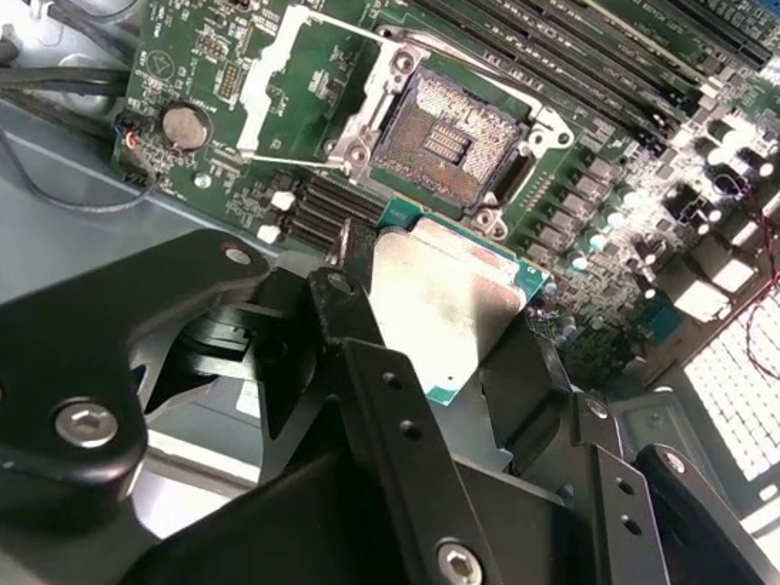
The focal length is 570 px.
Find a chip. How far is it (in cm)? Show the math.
Pixel: (448, 140)
Edge pixels: (395, 115), (500, 166)
Span in pixels = sqrt((500 - 395)^2 + (166 - 115)^2) = 117 px
Actual span: about 5.6 cm
Distance = focal length * actual span / span in pixels = 570 * 5.6 / 117 = 27.3 cm
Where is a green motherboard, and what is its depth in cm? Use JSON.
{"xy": [588, 123], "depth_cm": 26.1}
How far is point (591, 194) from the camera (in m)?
0.279
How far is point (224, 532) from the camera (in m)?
0.063
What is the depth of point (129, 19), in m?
0.255
